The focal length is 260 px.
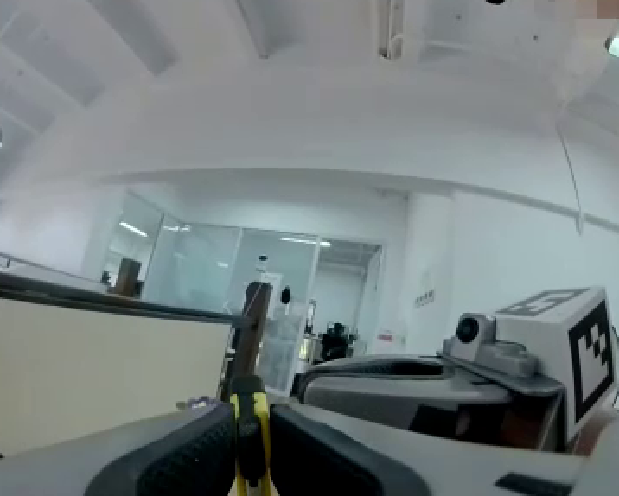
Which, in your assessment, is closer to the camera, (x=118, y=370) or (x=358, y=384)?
(x=358, y=384)

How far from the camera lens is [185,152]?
7.114 ft

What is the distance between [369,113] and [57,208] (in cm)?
391.0

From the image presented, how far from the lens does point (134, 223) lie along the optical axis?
331.1 cm

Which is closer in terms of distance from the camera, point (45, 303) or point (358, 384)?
point (358, 384)

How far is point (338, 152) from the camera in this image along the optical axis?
1907mm

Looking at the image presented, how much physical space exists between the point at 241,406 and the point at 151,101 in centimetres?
352.3

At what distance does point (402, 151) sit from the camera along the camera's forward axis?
184.0 centimetres

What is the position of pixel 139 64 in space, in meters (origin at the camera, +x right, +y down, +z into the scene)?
(-1.936, -2.341, 2.442)

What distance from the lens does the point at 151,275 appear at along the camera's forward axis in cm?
356.1

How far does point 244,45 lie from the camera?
2220 millimetres

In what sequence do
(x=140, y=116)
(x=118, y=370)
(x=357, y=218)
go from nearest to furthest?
(x=118, y=370), (x=140, y=116), (x=357, y=218)

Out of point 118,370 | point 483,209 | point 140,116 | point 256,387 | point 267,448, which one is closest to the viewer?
point 267,448

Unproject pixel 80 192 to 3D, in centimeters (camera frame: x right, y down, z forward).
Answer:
(-286.2, -80.4, 252.3)

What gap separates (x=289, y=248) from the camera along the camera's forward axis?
3864 millimetres

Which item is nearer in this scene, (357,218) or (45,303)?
(45,303)

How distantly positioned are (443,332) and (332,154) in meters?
1.417

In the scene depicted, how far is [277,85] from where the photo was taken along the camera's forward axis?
222.4 cm

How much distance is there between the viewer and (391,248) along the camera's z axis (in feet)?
11.647

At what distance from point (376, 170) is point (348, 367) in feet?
6.016

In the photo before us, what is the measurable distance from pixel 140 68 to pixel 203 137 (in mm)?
1660

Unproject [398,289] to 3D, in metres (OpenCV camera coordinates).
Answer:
(1.153, 0.516, 3.348)

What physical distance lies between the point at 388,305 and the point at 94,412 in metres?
3.276
